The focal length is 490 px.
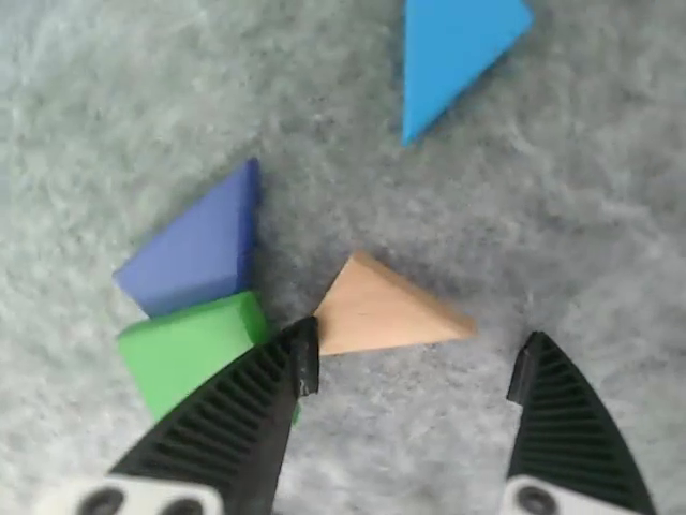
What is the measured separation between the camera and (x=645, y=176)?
0.101 m

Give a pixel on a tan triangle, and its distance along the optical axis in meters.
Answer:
[381,312], 0.116 meters

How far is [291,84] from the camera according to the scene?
0.110 metres

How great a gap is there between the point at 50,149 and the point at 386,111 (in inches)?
3.44

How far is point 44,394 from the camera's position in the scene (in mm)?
153

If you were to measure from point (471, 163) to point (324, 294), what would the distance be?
0.156ft

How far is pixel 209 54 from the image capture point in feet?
0.368

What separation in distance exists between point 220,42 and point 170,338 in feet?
0.228

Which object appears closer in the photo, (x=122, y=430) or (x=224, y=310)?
(x=224, y=310)

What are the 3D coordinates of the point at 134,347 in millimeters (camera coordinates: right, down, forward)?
(-50, 23, 120)

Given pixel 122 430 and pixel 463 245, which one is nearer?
pixel 463 245

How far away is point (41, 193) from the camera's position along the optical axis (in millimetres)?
131

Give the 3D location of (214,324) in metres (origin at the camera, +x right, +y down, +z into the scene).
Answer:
(-0.028, 0.017, 0.113)

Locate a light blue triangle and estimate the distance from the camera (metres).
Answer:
[451, 48], 0.095 metres

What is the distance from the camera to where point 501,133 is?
10.4 centimetres

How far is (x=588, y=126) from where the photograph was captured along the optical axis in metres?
0.100

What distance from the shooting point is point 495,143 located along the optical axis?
10.5 centimetres

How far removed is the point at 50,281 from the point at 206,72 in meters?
0.076

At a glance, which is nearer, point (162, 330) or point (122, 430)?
point (162, 330)
